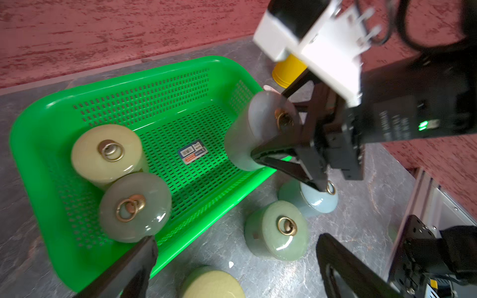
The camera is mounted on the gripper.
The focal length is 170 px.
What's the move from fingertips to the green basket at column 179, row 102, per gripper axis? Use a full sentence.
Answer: Move the gripper 0.129 metres to the left, 0.001 metres up and 0.319 metres forward.
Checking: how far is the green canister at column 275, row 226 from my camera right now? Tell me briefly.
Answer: 0.249 metres, roughly.
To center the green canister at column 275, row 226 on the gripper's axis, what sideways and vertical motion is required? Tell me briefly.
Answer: Go 0.058 metres to the right and 0.122 metres down.
